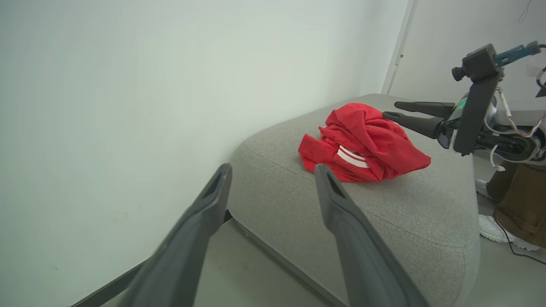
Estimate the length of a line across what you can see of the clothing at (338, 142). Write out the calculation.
True span ≈ 19.5 cm
Edges: (300, 142), (411, 142)
Span in the image = 411 − 300 = 111 px
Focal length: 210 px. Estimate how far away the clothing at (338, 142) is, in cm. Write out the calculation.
Distance from the camera = focal length × true span / span in the image = 210 × 19.5 / 111 = 36.9 cm
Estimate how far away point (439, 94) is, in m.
1.133
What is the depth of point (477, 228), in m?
0.359
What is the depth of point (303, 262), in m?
0.461
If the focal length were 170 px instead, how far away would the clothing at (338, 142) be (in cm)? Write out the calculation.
Distance from the camera = focal length × true span / span in the image = 170 × 19.5 / 111 = 29.9 cm
